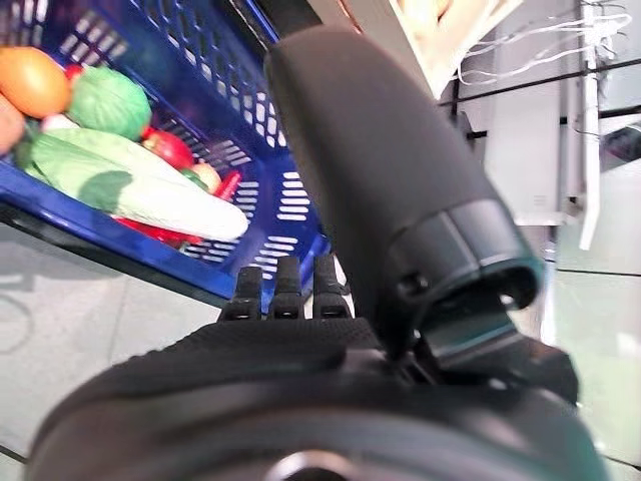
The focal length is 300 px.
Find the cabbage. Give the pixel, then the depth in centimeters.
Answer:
[131, 175], 40.5 centimeters

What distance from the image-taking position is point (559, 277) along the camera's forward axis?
1648 mm

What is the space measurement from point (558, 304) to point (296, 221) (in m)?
1.80

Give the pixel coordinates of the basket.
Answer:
(200, 51)

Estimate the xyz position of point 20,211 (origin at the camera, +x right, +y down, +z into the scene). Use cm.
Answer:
(-19.9, -1.5, 20.4)

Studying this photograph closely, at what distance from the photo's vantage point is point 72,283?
499mm

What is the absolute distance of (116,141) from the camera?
40.7 cm

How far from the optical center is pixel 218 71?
40.8 cm

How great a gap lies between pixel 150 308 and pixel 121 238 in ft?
1.30

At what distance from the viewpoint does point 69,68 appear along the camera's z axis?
40.0cm

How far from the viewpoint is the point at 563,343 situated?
160.6 cm

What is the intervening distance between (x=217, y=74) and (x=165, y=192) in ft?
0.58

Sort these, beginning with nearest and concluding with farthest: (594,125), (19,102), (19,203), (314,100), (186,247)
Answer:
1. (314,100)
2. (19,203)
3. (19,102)
4. (186,247)
5. (594,125)

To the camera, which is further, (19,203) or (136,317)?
(136,317)

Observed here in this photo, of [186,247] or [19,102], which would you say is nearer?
[19,102]

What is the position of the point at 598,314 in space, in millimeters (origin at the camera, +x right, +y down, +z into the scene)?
(1442, 408, 1547)

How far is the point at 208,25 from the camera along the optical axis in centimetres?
35.4

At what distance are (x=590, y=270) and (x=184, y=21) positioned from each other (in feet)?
6.67

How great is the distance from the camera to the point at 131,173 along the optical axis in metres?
0.41
